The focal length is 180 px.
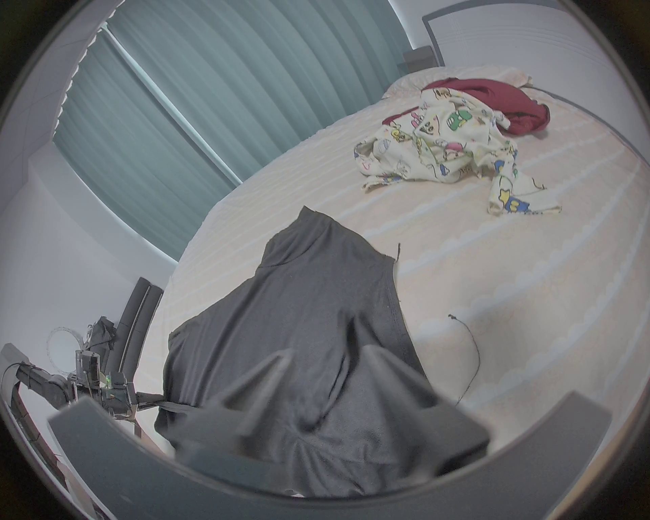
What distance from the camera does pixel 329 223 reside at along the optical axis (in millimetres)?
287

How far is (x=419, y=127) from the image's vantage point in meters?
0.245

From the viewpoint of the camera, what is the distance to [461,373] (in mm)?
113

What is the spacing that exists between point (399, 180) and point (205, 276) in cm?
60.6

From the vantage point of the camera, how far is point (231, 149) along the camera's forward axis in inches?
46.68

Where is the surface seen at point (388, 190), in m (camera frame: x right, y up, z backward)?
(0.114, 0.125, -0.293)

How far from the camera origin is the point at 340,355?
0.173m

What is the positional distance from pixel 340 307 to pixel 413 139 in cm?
31.1

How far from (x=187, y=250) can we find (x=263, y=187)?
68.0 cm

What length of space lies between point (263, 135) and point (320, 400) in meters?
1.577

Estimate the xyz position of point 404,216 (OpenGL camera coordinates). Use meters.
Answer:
(0.118, 0.065, -0.243)

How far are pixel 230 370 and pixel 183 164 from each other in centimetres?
176.7

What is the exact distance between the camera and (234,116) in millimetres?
1003

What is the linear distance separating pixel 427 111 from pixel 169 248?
2710 millimetres

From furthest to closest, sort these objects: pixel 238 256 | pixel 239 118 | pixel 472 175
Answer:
pixel 239 118
pixel 238 256
pixel 472 175

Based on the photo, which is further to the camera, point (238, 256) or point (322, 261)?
point (238, 256)

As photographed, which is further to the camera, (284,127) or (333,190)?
(284,127)

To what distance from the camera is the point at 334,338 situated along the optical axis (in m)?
0.190

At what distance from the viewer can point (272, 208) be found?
515 mm

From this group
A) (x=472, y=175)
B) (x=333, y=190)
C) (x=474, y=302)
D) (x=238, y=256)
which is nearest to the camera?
(x=474, y=302)

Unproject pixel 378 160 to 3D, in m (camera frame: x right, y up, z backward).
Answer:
(0.105, 0.195, -0.306)

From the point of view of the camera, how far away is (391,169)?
11.29 inches

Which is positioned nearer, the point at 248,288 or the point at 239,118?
the point at 248,288
